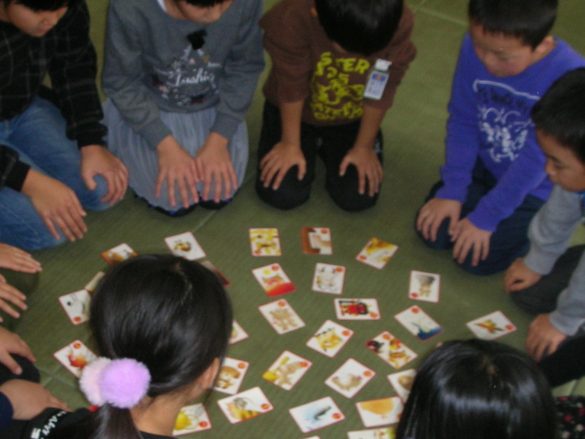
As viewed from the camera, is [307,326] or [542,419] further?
[307,326]

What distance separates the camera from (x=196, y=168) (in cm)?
280

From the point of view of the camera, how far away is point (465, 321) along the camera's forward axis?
8.67 feet

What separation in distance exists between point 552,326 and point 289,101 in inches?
44.5

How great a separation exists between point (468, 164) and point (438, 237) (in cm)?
26

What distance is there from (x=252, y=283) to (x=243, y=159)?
517 millimetres

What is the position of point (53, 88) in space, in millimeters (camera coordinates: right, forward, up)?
(-837, 2879, 456)

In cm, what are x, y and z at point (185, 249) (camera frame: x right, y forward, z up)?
(-36, 273, -10)

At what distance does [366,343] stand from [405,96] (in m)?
1.33

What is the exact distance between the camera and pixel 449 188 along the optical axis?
2.84m

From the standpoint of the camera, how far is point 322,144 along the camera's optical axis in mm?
3095

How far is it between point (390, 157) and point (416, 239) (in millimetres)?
437

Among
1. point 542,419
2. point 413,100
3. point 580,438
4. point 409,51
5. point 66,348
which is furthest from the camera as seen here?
point 413,100

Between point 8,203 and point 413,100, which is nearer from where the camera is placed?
point 8,203

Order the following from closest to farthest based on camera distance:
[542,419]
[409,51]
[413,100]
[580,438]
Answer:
1. [542,419]
2. [580,438]
3. [409,51]
4. [413,100]

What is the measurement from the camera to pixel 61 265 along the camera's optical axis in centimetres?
266

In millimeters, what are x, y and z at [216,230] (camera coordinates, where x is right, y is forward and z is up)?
(-263, 2853, -39)

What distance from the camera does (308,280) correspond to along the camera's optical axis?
2.71 m

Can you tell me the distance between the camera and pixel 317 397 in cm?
236

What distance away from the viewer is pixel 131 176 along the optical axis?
287 centimetres

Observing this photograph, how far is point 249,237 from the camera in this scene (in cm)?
283

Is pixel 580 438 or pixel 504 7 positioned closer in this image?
pixel 580 438

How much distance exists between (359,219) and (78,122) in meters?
1.03
